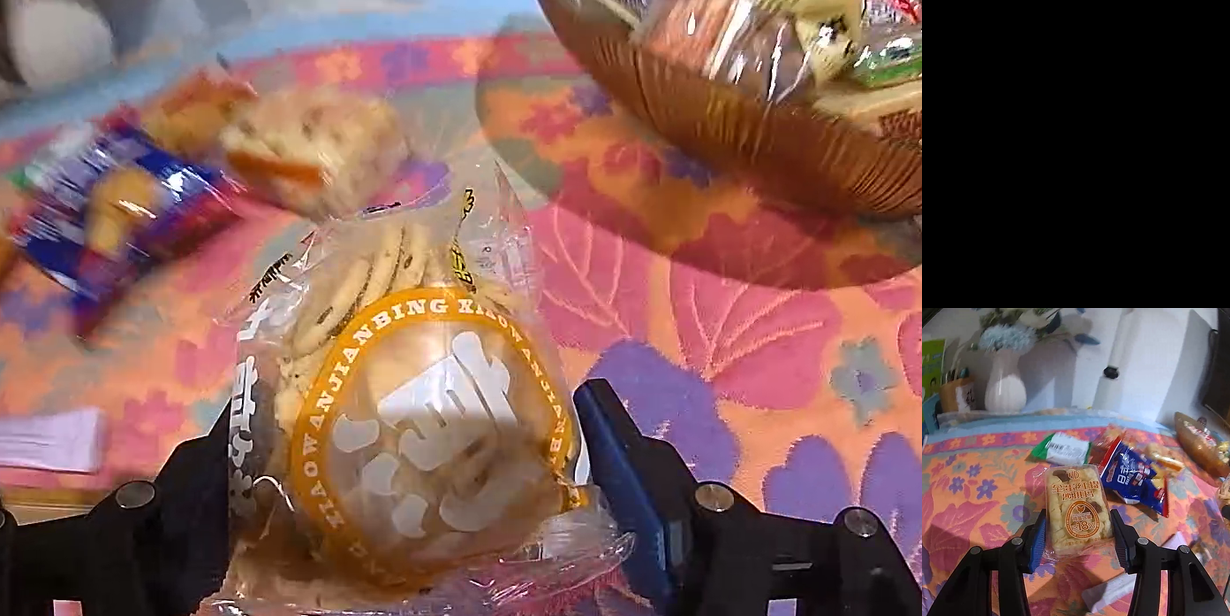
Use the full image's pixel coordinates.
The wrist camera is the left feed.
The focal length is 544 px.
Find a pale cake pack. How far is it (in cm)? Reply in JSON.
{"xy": [319, 142], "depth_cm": 20.6}
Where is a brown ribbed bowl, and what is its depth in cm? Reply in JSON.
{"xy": [715, 107], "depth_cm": 13.9}
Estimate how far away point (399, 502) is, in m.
0.080
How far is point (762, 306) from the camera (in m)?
0.153
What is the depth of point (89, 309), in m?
0.198
